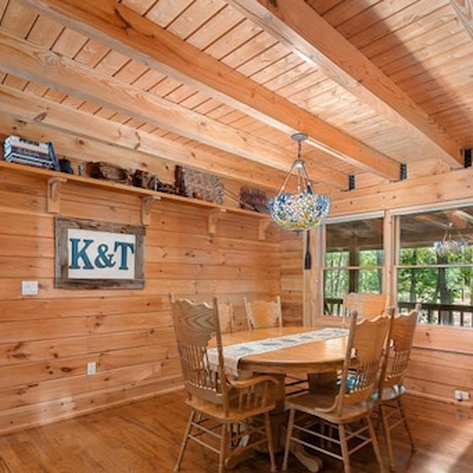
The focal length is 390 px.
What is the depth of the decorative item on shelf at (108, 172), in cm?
345.9
